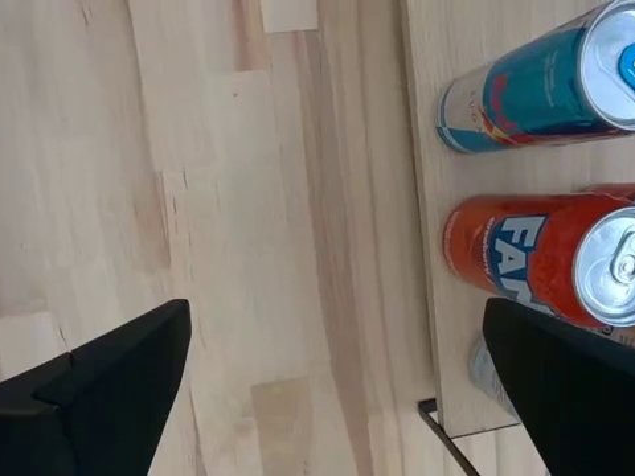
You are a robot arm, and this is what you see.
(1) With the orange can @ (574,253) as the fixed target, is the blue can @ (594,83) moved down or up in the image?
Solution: down
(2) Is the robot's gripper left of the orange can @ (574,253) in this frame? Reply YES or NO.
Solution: YES
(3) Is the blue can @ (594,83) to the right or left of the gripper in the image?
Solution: right
